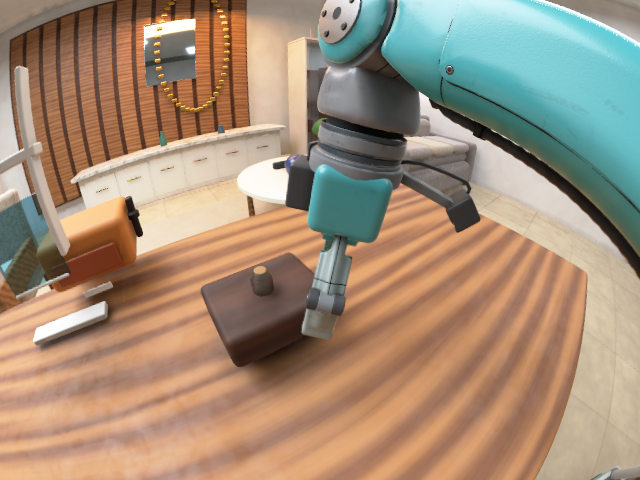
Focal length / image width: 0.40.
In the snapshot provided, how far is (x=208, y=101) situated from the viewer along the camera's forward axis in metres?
3.025

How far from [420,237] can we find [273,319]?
38.1 cm

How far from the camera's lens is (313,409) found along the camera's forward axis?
222 millimetres

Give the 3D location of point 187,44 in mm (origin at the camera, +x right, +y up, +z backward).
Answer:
(-1815, 2678, -2427)

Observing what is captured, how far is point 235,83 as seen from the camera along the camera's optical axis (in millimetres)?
3145

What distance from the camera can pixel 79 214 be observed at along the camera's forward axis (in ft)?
1.032

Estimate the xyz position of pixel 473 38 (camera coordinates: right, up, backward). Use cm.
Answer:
(5.8, 7.6, -6.2)

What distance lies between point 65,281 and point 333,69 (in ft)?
1.535

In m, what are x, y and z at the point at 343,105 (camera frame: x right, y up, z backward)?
(0.014, 0.079, -0.135)

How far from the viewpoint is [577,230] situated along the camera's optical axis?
210.2cm

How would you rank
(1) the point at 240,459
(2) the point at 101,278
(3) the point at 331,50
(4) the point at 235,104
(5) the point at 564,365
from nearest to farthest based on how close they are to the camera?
(3) the point at 331,50, (1) the point at 240,459, (5) the point at 564,365, (2) the point at 101,278, (4) the point at 235,104

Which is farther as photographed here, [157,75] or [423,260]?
[157,75]

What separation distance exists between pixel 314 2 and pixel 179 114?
10.177 feet

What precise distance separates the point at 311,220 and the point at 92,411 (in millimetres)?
350

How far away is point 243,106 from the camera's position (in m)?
3.401

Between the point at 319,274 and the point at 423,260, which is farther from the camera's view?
the point at 423,260

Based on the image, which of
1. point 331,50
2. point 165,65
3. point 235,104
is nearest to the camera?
point 331,50

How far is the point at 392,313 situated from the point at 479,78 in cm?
31.6

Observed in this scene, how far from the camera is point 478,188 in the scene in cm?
312.9

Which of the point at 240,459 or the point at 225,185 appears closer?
the point at 240,459

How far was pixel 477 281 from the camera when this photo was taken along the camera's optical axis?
383mm

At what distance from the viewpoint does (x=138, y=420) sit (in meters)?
0.181

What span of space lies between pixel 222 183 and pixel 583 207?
3.447 meters
